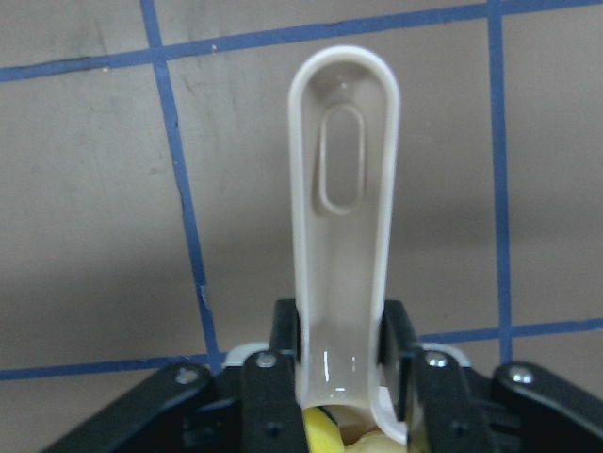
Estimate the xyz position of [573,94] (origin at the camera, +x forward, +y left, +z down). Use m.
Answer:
(0.305, -0.188, -0.092)

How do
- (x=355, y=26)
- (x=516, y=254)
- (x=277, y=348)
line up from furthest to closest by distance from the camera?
(x=516, y=254) → (x=355, y=26) → (x=277, y=348)

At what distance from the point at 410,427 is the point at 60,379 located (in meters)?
0.353

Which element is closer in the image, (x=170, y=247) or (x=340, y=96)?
(x=340, y=96)

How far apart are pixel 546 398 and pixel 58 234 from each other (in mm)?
350

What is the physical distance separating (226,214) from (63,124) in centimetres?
13.9

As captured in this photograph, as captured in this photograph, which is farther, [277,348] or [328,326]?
[328,326]

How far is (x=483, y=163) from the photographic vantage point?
31.6 centimetres

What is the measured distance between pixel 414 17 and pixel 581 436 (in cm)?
28.4

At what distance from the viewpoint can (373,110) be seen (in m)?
0.151

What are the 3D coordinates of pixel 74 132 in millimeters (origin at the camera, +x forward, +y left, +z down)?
(327, 173, -70)

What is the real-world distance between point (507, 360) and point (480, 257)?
0.086 meters

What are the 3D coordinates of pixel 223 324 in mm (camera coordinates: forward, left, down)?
(345, 65, 78)

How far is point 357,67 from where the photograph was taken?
0.138m

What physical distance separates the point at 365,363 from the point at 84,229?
268 millimetres

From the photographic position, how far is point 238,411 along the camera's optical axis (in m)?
0.103

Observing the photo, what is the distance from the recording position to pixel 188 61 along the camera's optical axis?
31.4 cm

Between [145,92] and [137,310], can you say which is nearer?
[145,92]

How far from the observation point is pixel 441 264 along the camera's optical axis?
0.329m

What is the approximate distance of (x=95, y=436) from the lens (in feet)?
0.265

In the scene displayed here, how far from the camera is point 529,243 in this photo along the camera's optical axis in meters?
0.324

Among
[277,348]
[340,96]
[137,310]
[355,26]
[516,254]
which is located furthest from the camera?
[137,310]

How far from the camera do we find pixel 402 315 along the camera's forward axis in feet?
0.455
